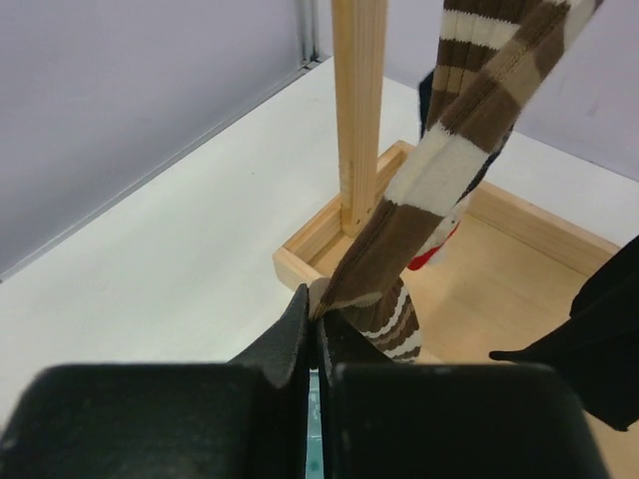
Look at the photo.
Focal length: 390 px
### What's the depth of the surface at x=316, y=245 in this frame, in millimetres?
444 millimetres

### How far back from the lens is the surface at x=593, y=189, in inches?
20.3 inches

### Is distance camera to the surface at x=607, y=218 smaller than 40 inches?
yes

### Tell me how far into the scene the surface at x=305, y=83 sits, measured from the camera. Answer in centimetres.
68.2 centimetres

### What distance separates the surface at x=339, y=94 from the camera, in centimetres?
31.1 centimetres

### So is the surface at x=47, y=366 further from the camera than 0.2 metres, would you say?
yes

